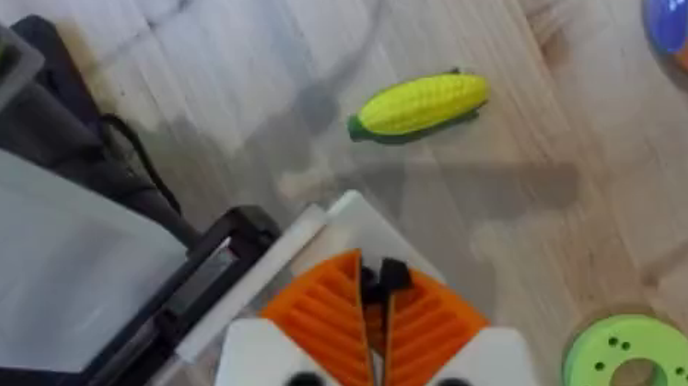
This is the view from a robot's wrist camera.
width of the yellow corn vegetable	36 mm
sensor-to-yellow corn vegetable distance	332 mm
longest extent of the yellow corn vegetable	94 mm
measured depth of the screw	180 mm
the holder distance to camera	197 mm
